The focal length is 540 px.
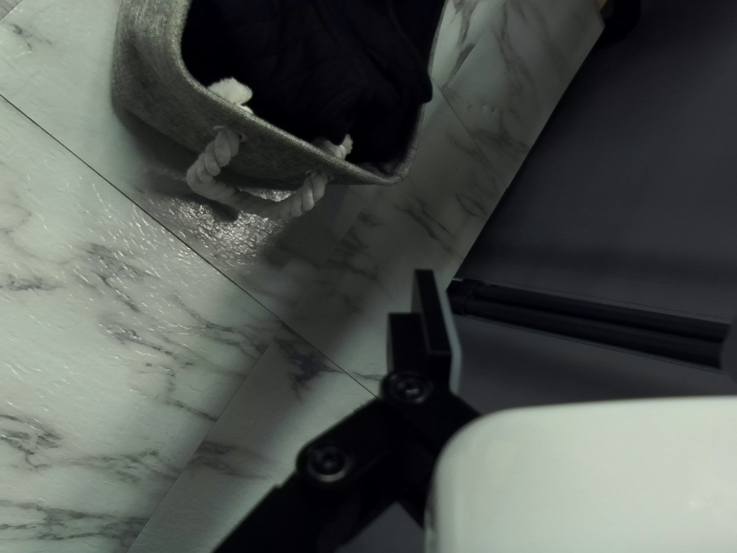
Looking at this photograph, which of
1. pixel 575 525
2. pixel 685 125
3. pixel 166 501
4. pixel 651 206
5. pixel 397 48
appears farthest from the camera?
pixel 685 125

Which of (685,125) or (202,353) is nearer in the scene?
(202,353)

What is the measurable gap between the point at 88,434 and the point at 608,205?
1.812 feet

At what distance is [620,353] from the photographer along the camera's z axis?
48.1 cm

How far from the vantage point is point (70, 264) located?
1.291 ft

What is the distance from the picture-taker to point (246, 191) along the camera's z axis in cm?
43.6

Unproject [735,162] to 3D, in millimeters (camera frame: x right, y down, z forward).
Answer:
(360, -112, 534)

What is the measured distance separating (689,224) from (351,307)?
338 millimetres

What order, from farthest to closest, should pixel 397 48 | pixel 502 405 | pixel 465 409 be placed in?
pixel 502 405, pixel 397 48, pixel 465 409

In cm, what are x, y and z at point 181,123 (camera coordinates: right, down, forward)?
(-12.9, -10.6, 37.3)

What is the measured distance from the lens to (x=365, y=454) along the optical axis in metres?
0.097

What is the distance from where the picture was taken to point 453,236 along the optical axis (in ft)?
2.081

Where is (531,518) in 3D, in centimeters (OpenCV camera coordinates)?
(2.0, 3.0, 6.6)

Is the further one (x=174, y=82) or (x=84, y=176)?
(x=84, y=176)

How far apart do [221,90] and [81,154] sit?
0.406ft

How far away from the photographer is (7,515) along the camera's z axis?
0.386 meters

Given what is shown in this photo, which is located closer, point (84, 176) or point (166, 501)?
point (84, 176)

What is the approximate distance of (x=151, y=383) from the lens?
43.9cm

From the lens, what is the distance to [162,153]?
0.424 m

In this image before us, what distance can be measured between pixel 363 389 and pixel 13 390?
0.319 m

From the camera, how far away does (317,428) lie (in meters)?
0.546

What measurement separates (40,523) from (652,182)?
25.44 inches

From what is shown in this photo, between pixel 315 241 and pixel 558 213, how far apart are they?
0.300m
